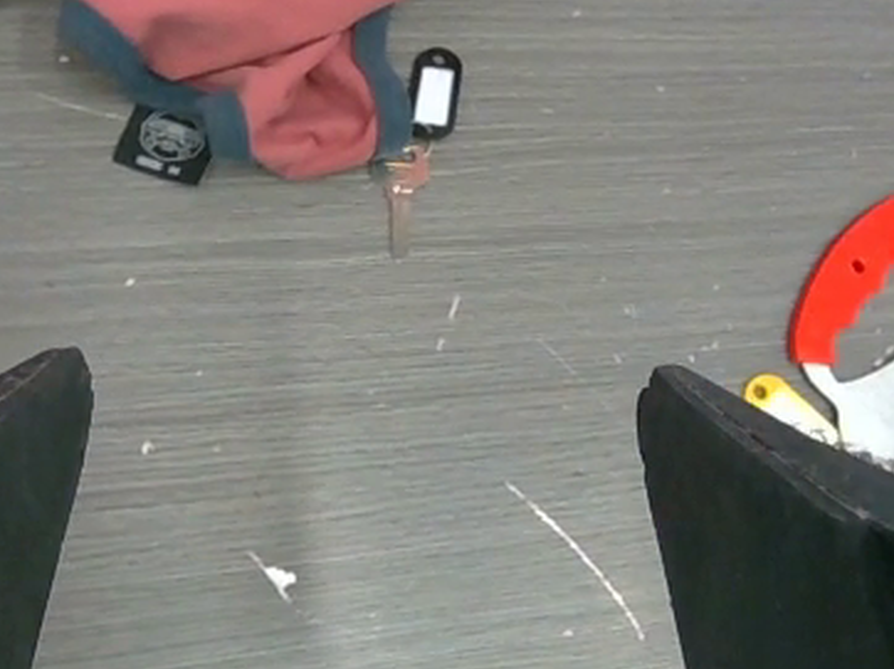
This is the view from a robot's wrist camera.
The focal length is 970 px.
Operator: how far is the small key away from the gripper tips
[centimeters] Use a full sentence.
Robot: From the end effector fingertips to the small key it is 27.3 cm.
